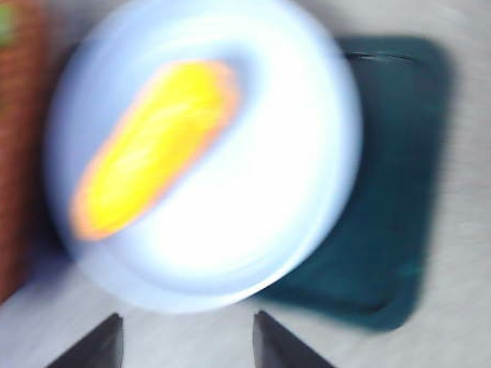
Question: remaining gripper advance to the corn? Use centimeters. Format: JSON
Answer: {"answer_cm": 17.2}

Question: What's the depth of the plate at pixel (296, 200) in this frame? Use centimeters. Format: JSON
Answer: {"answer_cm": 28.0}

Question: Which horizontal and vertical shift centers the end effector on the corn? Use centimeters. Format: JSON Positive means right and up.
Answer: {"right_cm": -1.9, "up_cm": 0.5}

